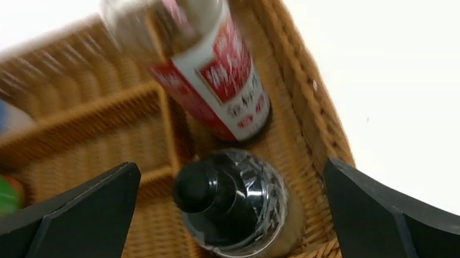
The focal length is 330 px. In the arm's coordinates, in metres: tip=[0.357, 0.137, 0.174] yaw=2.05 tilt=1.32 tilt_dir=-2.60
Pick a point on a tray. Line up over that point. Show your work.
Tray: at (100, 110)
Where the gripper would land: (238, 175)
Gap right in the picture ≈ -0.155 m
Gap up in the picture ≈ 0.099 m
Picture right, in the arm's axes = (cos(yaw), sin(yaw)) = (cos(2.05), sin(2.05)) = (-0.461, 0.887)
Picture up, in the arm's axes = (-sin(yaw), cos(yaw)) = (-0.887, -0.461)
Move = gap right * picture right + gap up * picture up = -0.155 * (-0.461, 0.887) + 0.099 * (-0.887, -0.461) = (-0.016, -0.183) m
New position = tip + move = (0.357, 0.137) + (-0.016, -0.183) = (0.341, -0.046) m
Length of the move = sqrt((-0.016)^2 + (-0.183)^2) = 0.184 m
Lined up to begin with (within 0.02 m)? 0.184 >= 0.02, so no
